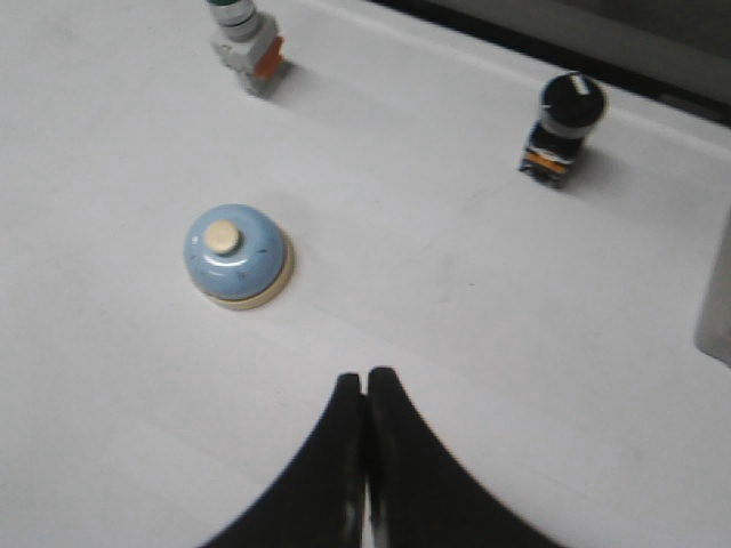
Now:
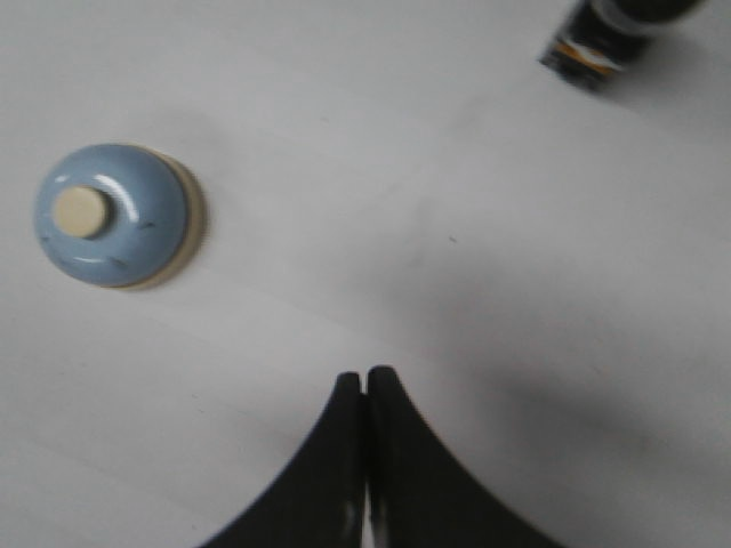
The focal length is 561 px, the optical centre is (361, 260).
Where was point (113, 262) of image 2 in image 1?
[237, 273]
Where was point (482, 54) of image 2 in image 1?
[481, 165]
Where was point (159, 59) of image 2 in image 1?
[270, 166]
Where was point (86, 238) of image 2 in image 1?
[222, 254]
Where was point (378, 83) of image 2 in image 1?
[413, 181]
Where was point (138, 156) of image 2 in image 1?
[258, 211]
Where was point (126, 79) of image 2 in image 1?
[248, 177]
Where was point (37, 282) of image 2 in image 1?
[170, 302]
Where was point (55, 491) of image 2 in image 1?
[160, 459]
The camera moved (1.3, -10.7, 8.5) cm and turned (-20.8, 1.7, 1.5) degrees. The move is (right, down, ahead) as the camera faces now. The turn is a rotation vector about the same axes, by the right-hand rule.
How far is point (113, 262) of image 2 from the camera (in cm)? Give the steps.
In image 1: (237, 273)
Lens distortion: small
Corrected for the turn = (237, 273) rotated by (20.8, -1.7, -1.5) degrees = (209, 65)
Disparity in y = 65 - 262 = -197 px
Pixels from centre = 65 - 260 = -195 px
Depth = (focal length × move down - pixels from centre × move ahead) / disparity = (561 × (-10.7) - (-195) × 8.5) / (-197) = (-6002.7 - (-1657.5)) / (-197) = -4345.2 / (-197) = 22.1 cm
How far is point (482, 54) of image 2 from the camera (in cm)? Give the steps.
In image 1: (481, 165)
Lens distortion: small
Corrected for the turn = (481, 165) rotated by (20.8, -1.7, -1.5) degrees = (474, -71)
Disparity in y = -71 - 54 = -125 px
Pixels from centre = -71 - 260 = -331 px
Depth = (focal length × move down - pixels from centre × move ahead) / disparity = (561 × (-10.7) - (-331) × 8.5) / (-125) = (-6002.7 - (-2813.5)) / (-125) = -3189.2 / (-125) = 25.5 cm
